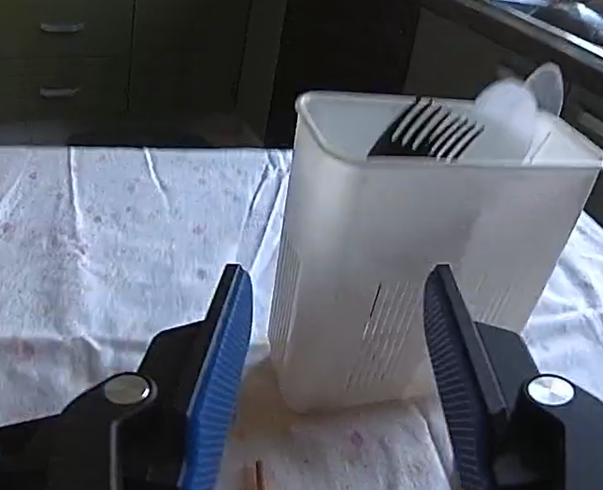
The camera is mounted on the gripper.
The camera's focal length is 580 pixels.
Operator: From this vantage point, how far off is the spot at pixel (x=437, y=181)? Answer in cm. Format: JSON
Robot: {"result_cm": 22}
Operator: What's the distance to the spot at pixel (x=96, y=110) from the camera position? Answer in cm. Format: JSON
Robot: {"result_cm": 185}
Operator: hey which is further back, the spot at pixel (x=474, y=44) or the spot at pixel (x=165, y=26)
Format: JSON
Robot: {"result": "spot at pixel (x=165, y=26)"}
